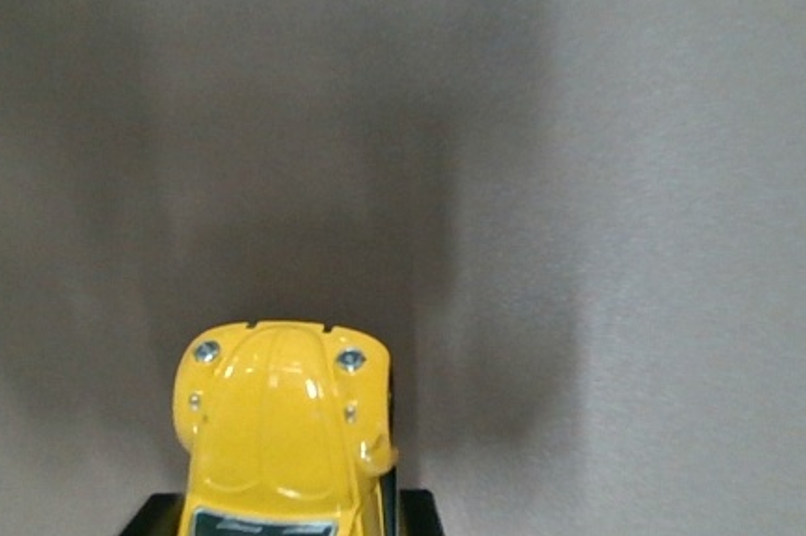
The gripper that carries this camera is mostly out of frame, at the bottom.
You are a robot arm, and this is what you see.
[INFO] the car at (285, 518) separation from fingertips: 3.9 cm
